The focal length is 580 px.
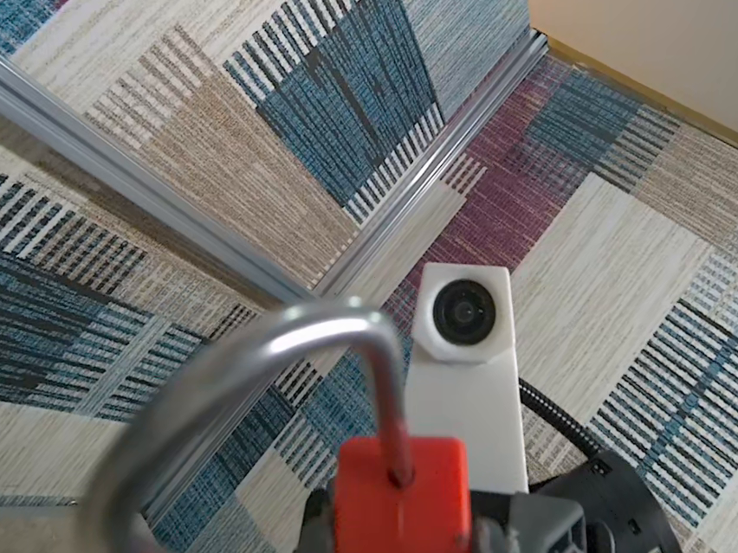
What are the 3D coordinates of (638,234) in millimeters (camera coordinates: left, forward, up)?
(-387, 805, 57)

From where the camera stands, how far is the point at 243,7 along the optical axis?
0.561 meters

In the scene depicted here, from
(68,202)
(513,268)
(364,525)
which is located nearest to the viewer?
(364,525)

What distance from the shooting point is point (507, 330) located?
0.687 feet

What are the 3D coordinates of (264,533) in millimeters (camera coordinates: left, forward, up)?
(148, 893, -345)

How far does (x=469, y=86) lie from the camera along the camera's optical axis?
0.907 metres

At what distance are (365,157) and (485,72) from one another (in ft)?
0.844

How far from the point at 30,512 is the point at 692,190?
0.934 m

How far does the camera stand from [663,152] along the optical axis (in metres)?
0.825

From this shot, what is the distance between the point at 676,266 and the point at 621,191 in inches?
5.10

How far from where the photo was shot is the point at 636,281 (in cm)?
78.8

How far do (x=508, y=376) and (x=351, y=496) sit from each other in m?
0.128

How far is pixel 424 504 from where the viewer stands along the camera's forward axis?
9.1 cm

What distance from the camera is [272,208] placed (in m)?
0.767

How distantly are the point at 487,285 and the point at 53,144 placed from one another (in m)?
0.401

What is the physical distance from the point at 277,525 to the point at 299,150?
51.1 cm

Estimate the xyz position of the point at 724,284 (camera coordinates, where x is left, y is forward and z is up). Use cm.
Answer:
(-47.6, 74.6, -0.8)

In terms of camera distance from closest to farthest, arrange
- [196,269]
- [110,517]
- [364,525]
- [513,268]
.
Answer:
[110,517] → [364,525] → [196,269] → [513,268]

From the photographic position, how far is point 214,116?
62.1cm

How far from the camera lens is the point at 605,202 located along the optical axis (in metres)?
0.835

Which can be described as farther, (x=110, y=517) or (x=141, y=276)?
(x=141, y=276)

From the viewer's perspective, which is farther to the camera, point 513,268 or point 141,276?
point 513,268
